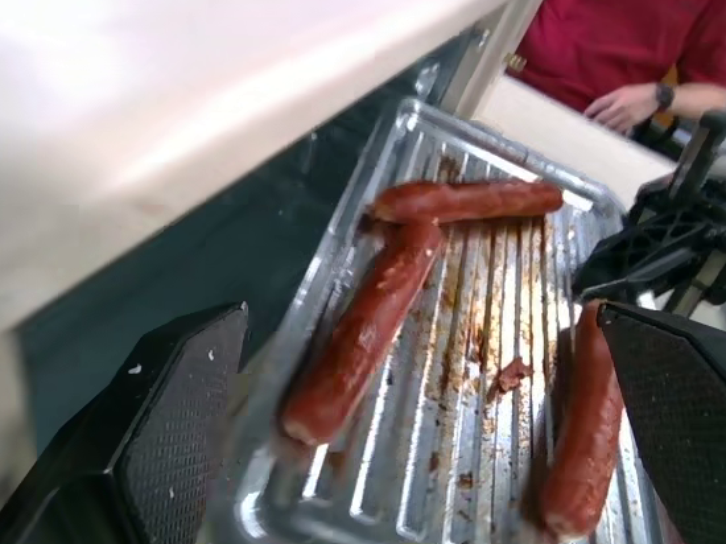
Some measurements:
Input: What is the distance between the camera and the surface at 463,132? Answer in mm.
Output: 282
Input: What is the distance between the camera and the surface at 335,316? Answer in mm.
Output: 176
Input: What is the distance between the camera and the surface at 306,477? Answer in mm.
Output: 142
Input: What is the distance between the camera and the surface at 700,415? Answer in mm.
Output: 70
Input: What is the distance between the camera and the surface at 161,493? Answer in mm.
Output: 66
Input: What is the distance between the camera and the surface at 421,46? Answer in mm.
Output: 127
